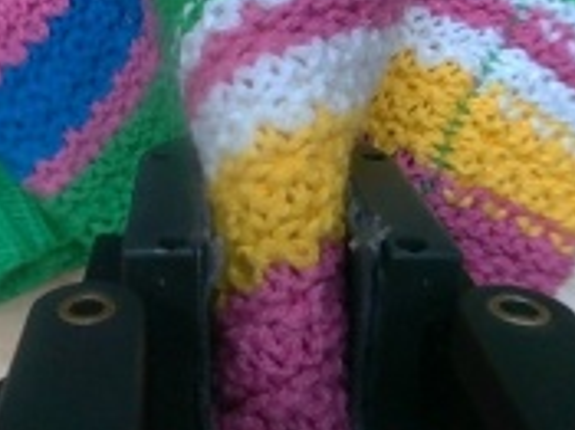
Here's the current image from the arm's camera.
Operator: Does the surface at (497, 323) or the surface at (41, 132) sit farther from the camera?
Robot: surface at (41, 132)
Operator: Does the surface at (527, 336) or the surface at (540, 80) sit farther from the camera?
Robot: surface at (540, 80)
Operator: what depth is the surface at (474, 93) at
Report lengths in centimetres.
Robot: 9.3
